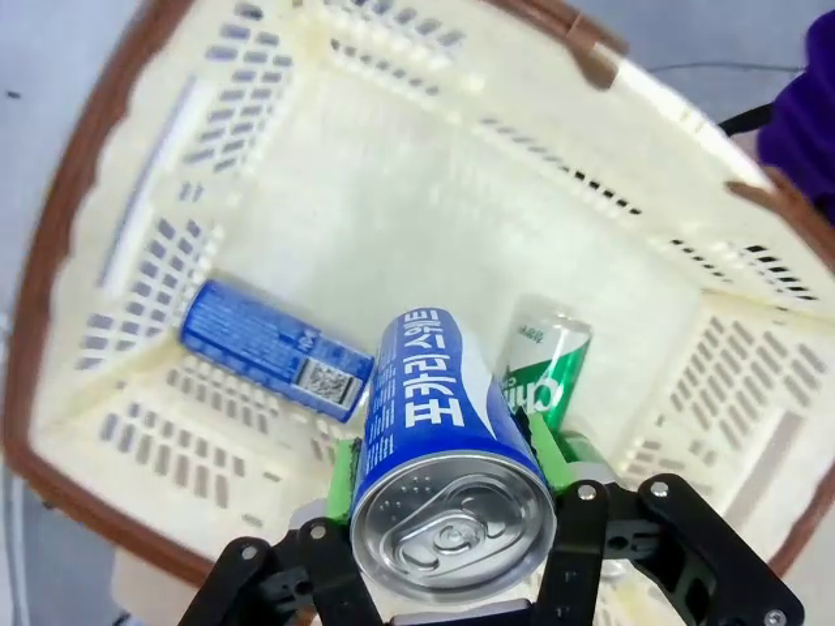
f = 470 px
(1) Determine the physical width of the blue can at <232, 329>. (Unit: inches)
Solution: Approximately 1.9 inches.
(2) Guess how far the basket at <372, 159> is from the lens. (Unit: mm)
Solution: 318 millimetres or so.
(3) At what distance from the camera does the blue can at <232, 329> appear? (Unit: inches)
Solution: Its depth is about 11.3 inches.
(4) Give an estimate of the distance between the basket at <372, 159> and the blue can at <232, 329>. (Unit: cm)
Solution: Roughly 15.2 centimetres in a straight line.
